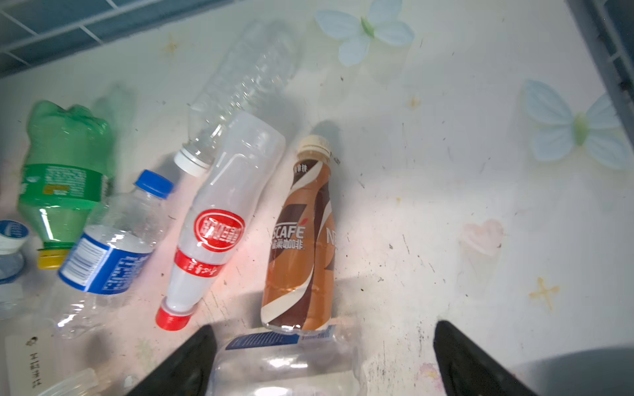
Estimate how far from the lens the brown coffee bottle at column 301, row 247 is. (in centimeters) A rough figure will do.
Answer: Its depth is about 18 centimeters.
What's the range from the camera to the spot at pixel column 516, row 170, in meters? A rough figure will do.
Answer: 0.22 meters.
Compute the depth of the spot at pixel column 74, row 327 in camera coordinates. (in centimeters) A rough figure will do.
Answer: Its depth is about 21 centimeters.
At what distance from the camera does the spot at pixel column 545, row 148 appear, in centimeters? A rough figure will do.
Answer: The spot at pixel column 545, row 148 sits about 22 centimeters away.
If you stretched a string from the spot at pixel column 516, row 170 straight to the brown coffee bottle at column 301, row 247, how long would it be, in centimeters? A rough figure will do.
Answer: It's about 23 centimeters.
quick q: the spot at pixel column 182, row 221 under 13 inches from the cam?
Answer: Yes.
